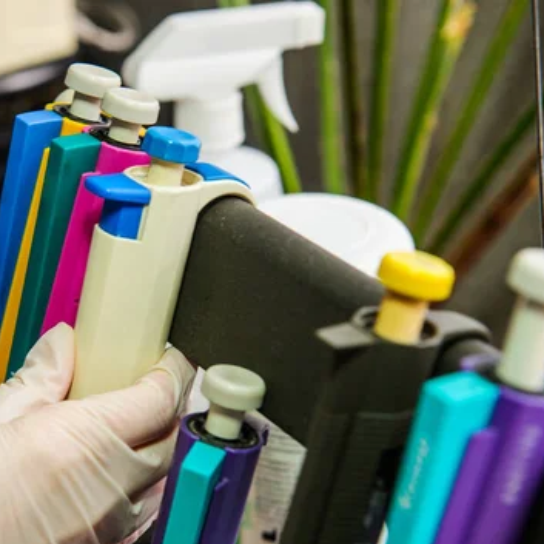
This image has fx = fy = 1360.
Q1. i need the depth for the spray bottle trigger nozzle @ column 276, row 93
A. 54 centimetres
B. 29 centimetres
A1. A

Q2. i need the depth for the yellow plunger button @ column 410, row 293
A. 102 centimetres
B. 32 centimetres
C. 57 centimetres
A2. B

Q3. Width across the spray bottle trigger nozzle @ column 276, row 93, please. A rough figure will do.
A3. 1 centimetre.

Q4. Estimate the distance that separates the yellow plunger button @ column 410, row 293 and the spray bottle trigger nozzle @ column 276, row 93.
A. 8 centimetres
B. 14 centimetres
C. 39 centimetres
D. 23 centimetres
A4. D

